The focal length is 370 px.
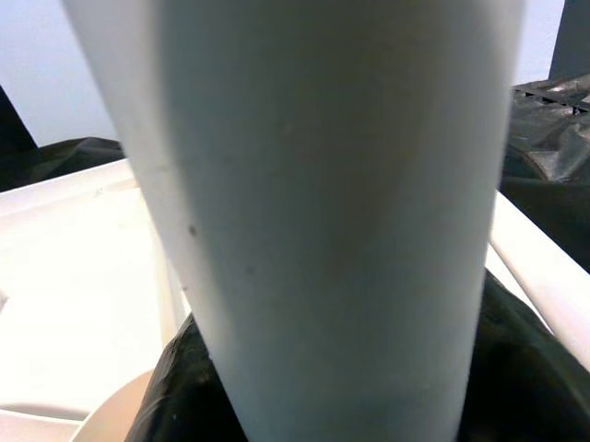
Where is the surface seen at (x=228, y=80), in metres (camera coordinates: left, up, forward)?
(0.008, 0.016, 0.043)

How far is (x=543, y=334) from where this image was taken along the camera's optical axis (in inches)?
2.52

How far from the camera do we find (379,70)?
0.045m

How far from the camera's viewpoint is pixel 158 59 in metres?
0.047

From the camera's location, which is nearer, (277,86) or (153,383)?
(277,86)

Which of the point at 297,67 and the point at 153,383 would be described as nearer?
the point at 297,67

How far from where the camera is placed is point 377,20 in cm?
4.4

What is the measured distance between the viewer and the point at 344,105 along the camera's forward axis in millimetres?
44

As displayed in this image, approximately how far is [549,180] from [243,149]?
0.364m

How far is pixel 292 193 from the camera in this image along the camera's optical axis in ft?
0.155

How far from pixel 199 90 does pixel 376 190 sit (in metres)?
0.025

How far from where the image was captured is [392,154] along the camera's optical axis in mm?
48

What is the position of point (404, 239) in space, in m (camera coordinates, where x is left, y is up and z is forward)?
(-0.015, -0.003, 0.052)

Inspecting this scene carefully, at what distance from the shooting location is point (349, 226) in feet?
0.162

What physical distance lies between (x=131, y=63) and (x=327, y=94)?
28 mm

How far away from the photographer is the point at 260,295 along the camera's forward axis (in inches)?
2.15

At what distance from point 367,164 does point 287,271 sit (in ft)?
0.059

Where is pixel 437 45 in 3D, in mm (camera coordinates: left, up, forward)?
(-19, 23, 49)

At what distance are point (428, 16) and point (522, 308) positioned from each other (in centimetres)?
5.4
